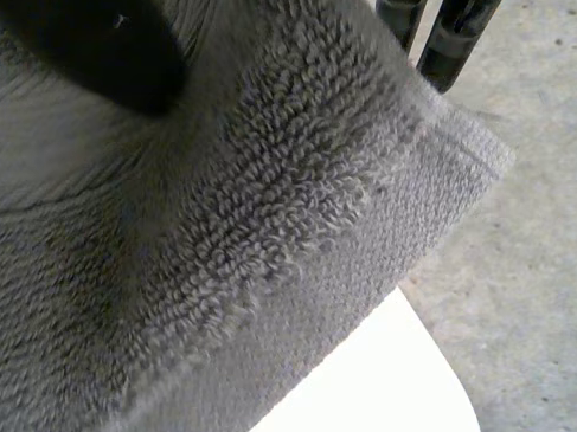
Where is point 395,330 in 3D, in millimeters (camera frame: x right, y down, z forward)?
(104, 113, 475)

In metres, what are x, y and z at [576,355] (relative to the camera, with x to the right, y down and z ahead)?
(0.293, 0.142, 0.505)

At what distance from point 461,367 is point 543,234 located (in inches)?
6.76

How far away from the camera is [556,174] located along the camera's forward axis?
479 millimetres

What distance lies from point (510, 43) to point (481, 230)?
19.0 cm

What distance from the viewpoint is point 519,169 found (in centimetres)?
48.8

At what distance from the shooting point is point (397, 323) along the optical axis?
490 mm

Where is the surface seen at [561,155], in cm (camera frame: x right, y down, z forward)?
(26.6, -6.0, 47.4)

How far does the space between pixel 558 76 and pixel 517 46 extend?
4.8 cm

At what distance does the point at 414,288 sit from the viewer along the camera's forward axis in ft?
1.788

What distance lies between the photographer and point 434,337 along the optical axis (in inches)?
21.57

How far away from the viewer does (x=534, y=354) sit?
0.517 metres

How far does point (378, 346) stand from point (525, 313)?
19.2cm

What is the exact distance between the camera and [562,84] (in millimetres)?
462

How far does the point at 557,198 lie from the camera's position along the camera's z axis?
482mm

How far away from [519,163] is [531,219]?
2.29 inches

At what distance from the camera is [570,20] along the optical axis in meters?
0.449
